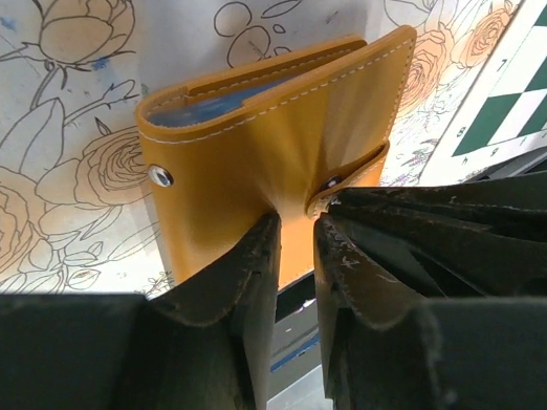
Query: Range to the card holder at (264,134)?
Result: 0.110 meters
